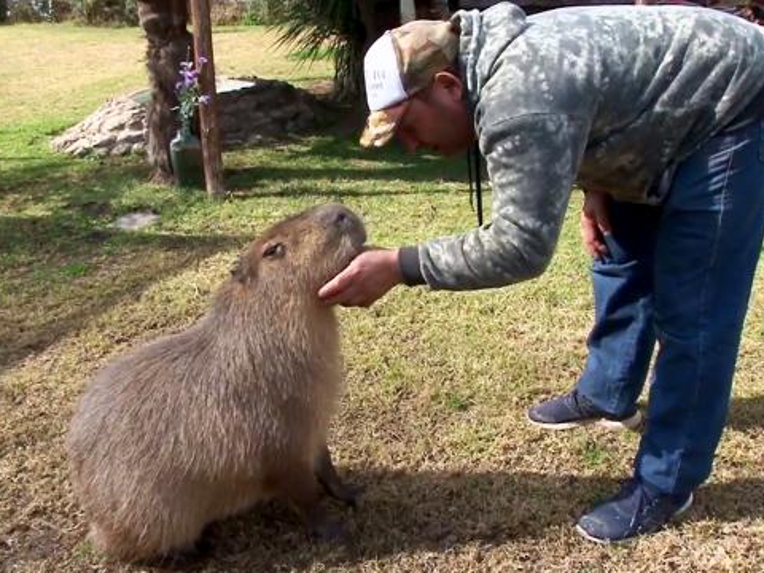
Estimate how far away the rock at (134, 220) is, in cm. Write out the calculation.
Edge pixels: (113, 222), (160, 218)
Actual span: about 33.1 cm
Span in the image = sqrt((160 - 113)^2 + (222 - 218)^2) = 47 px
Focal length: about 850 px
Depth = focal length * actual span / span in the image = 850 * 33.1 / 47 = 598.6 cm
